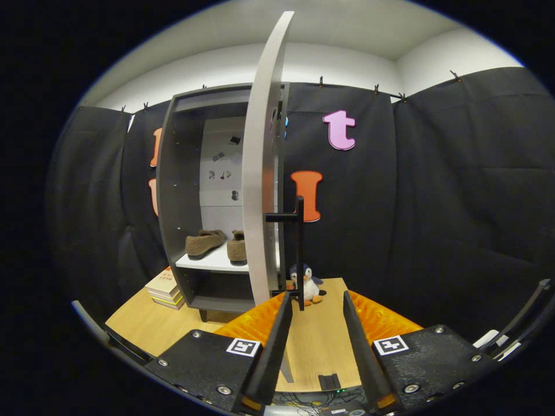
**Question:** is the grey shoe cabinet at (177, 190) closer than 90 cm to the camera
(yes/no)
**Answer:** Yes

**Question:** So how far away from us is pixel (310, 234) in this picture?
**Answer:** 95.2 cm

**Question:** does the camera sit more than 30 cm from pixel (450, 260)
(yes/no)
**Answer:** Yes

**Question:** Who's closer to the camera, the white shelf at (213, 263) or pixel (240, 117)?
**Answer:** The white shelf at (213, 263)

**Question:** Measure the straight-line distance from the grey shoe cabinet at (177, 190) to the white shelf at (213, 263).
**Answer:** 30.4 cm

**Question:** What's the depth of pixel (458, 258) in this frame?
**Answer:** 51.8 cm

